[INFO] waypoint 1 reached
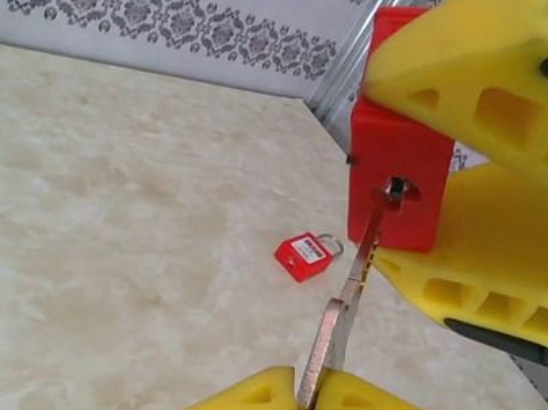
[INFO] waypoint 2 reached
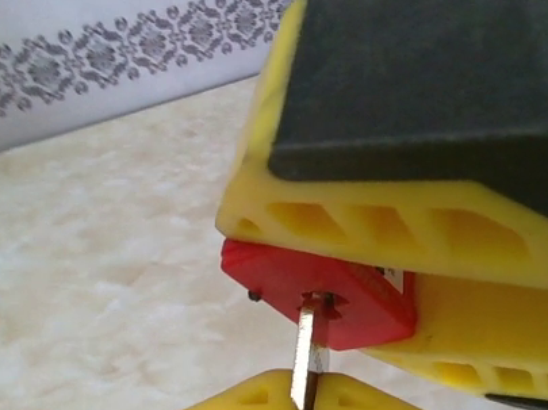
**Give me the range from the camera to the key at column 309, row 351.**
The key at column 309, row 351 lies at roughly 3.4 inches from the camera.

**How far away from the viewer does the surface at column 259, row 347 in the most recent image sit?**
The camera depth at the surface at column 259, row 347 in the most recent image is 13.9 inches.

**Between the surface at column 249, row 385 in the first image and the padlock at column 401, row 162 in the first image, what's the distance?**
The surface at column 249, row 385 in the first image and the padlock at column 401, row 162 in the first image sit about 2.0 inches from each other.

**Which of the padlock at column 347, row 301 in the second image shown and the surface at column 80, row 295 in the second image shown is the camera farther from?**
Comparing the padlock at column 347, row 301 in the second image shown with the surface at column 80, row 295 in the second image shown, the object at greater depth is the surface at column 80, row 295 in the second image shown.

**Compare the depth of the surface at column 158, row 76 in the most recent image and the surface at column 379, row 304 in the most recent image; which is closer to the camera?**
Of the surface at column 158, row 76 in the most recent image and the surface at column 379, row 304 in the most recent image, nearest the camera position is the surface at column 379, row 304 in the most recent image.

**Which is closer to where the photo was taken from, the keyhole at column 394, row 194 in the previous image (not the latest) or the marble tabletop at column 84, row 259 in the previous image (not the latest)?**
Between the keyhole at column 394, row 194 in the previous image (not the latest) and the marble tabletop at column 84, row 259 in the previous image (not the latest), the one that comes first in depth is the keyhole.

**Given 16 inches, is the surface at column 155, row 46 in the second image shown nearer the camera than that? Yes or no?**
no

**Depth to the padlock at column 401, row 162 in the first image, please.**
Looking through the camera, the padlock at column 401, row 162 in the first image is about 4.2 inches away.

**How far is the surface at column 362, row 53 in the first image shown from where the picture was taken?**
The distance between the camera and the surface at column 362, row 53 in the first image shown comes out to 31.8 inches.

